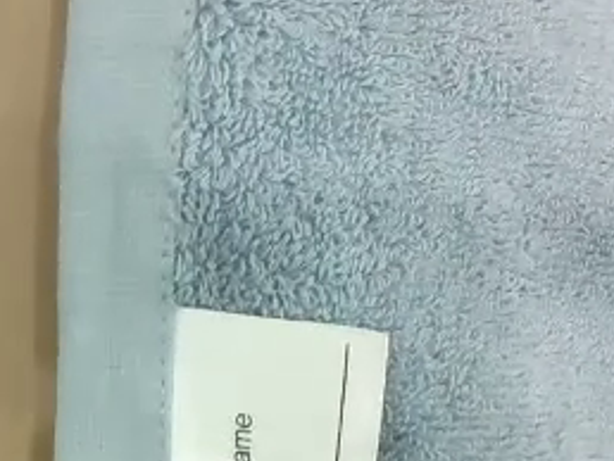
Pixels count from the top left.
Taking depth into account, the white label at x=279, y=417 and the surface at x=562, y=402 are 5.3 centimeters apart.
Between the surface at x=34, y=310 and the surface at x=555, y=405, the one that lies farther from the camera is the surface at x=555, y=405.
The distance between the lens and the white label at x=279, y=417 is 13.7 centimeters.
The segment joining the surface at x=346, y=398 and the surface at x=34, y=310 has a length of 5.1 centimeters.
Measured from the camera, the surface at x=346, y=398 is 13.6 centimeters away.
